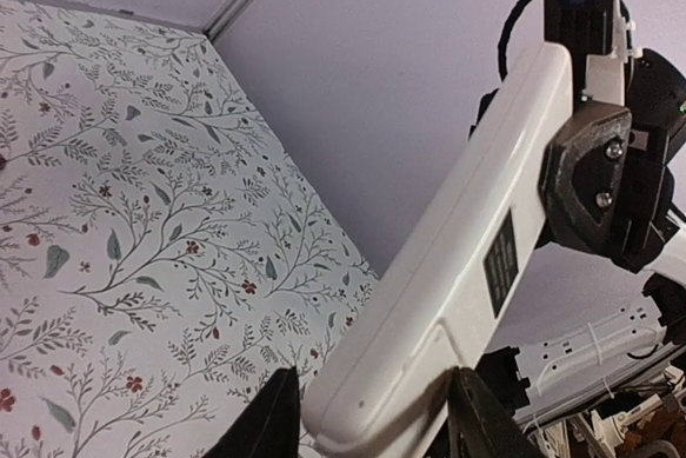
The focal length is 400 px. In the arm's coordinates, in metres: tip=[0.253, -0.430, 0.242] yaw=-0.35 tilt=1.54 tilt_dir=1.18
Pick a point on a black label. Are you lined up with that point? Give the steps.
Black label: pixel (500, 263)
Spot straight below the gripper: (374, 389)
Gap right in the picture ≈ 0.002 m
Gap up in the picture ≈ 0.019 m
Picture right, in the arm's axes = (cos(yaw), sin(yaw)) = (cos(-0.35), sin(-0.35)) = (0.939, -0.343)
Picture up, in the arm's axes = (-sin(yaw), cos(yaw)) = (0.343, 0.939)
Move = gap right * picture right + gap up * picture up = 0.002 * (0.939, -0.343) + 0.019 * (0.343, 0.939) = (0.008, 0.017) m
New position = tip + move = (0.253, -0.430) + (0.008, 0.017) = (0.261, -0.413) m
Length of the move = sqrt(0.008^2 + 0.017^2) = 0.019 m
Lined up (within 0.02 m)? 0.019 < 0.02, so yes
